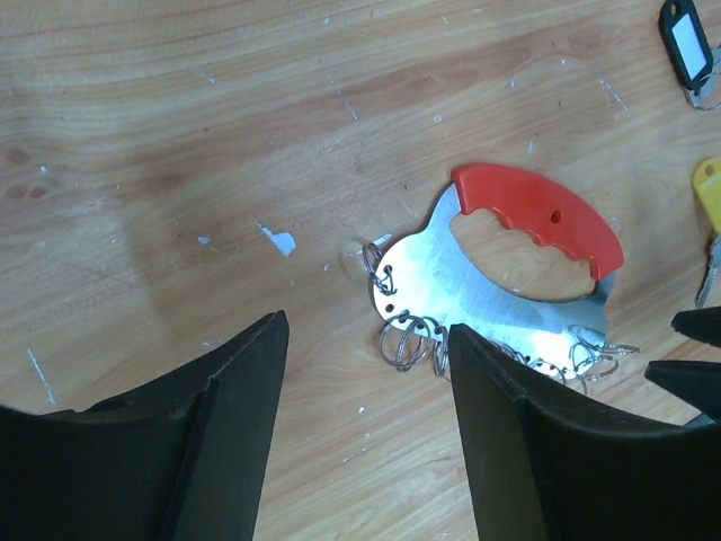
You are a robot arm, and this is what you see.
The camera sees pixel 28,253 at a depth of 13.9 centimetres.
Between pixel 193,440 and pixel 428,386, the more distant from the lens is pixel 428,386.
From the lens, pixel 473,246 is about 20.2 centimetres away.
Taking depth into account, pixel 473,246 and pixel 193,440 are 15.6 centimetres apart.
The vector from pixel 428,386 to pixel 56,294 has a length of 15.6 centimetres.
The segment joining pixel 28,253 and pixel 236,221 has a length of 6.5 centimetres.
